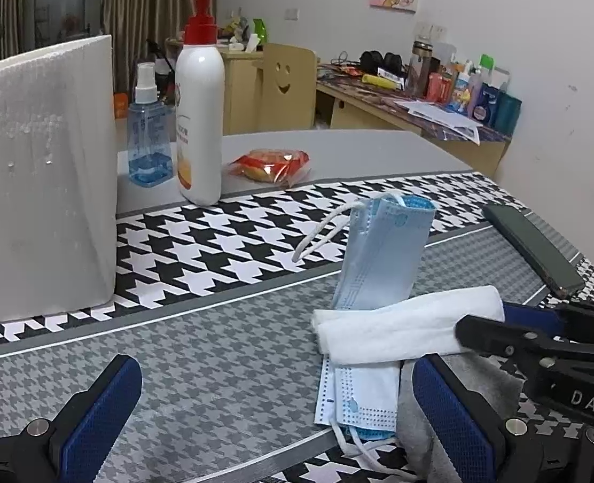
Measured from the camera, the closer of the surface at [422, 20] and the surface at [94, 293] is the surface at [94, 293].
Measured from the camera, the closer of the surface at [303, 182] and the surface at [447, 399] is the surface at [447, 399].
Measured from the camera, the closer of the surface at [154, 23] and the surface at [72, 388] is the surface at [72, 388].
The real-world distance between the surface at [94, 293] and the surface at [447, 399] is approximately 20.0 cm.
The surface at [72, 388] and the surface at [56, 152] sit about 12.8 cm from each other.
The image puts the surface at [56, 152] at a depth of 12.1 cm.
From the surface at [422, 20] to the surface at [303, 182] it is 129.3 cm.
